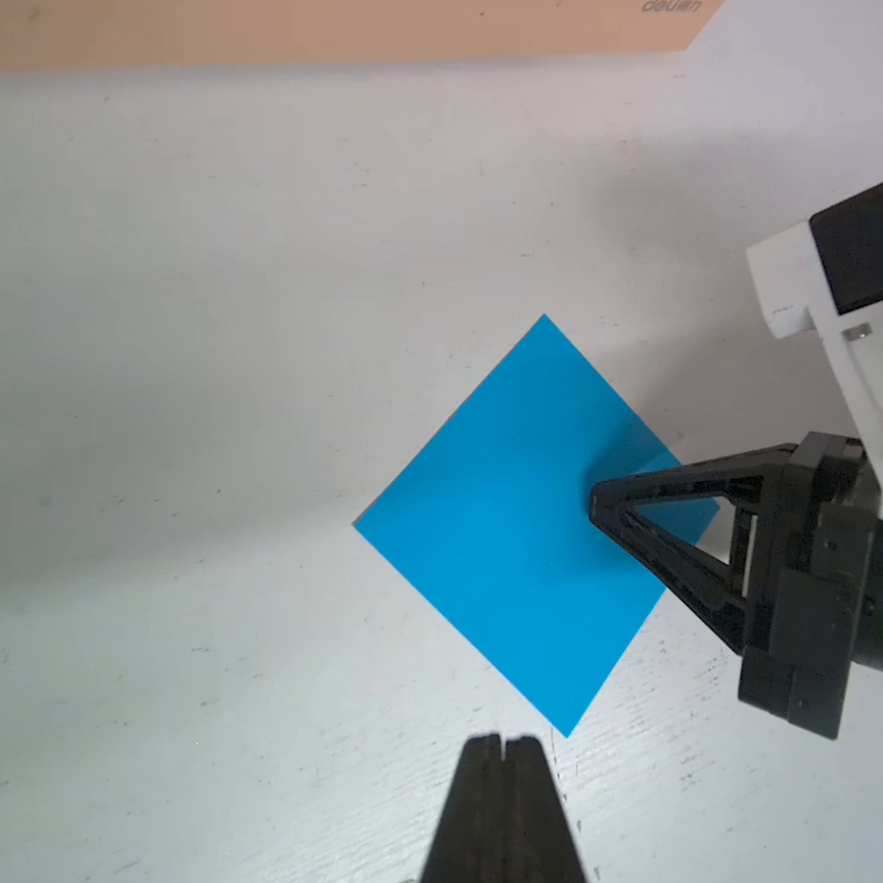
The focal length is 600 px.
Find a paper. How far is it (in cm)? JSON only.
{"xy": [499, 537], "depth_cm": 24.4}
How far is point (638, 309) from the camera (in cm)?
28.1
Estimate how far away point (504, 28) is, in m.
0.253
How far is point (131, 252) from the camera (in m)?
0.218
